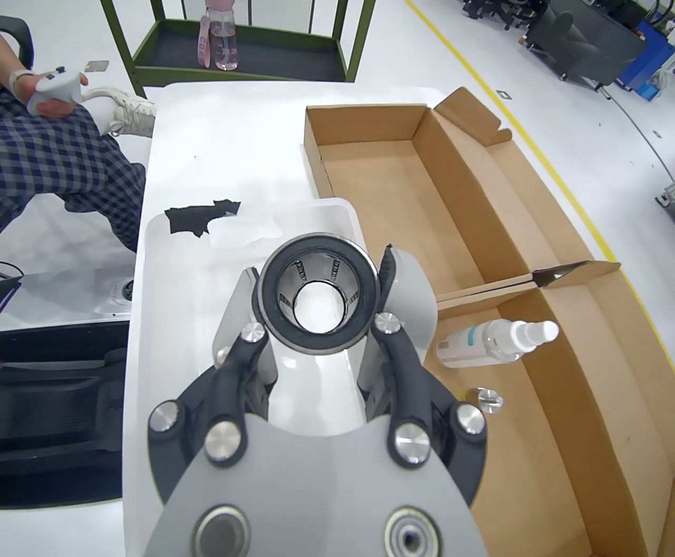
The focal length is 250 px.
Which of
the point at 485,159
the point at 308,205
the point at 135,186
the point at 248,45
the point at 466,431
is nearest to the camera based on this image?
the point at 466,431

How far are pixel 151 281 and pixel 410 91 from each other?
618 mm

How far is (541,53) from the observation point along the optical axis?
2.636 meters

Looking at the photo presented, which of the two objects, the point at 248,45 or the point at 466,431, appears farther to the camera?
the point at 248,45

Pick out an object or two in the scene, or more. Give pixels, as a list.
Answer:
- black-rimmed ring [316, 344]

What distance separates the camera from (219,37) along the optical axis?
0.737 metres

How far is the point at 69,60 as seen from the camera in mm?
1325

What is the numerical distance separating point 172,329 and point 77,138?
39.4cm

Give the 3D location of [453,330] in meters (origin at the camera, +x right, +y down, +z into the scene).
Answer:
(0.162, 0.076, 0.316)

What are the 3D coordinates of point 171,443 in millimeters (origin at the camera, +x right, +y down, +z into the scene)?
(-40, 45, 63)

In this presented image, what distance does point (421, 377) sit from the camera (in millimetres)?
73

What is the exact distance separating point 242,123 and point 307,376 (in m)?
0.423

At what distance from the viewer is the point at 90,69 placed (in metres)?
1.309

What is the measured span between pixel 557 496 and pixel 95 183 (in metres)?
0.807

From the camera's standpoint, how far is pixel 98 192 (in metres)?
0.475

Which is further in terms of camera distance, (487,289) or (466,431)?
(487,289)

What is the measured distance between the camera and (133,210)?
54.4 centimetres

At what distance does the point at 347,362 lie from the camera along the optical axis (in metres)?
0.290
